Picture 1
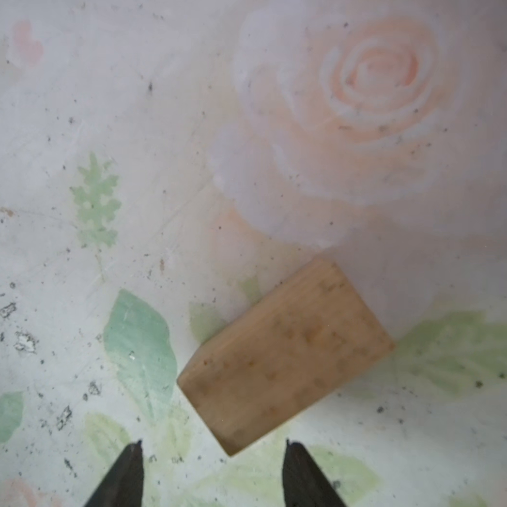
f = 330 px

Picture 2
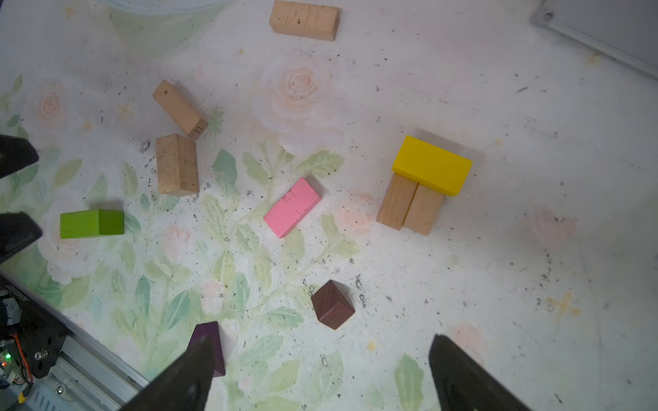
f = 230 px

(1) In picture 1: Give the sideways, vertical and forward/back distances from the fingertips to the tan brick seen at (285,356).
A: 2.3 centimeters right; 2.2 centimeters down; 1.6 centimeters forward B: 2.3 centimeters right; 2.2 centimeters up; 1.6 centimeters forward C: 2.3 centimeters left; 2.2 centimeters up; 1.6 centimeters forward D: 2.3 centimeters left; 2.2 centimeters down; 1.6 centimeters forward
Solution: B: 2.3 centimeters right; 2.2 centimeters up; 1.6 centimeters forward
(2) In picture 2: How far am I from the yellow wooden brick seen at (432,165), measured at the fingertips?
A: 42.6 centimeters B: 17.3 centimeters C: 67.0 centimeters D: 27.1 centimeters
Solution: B: 17.3 centimeters
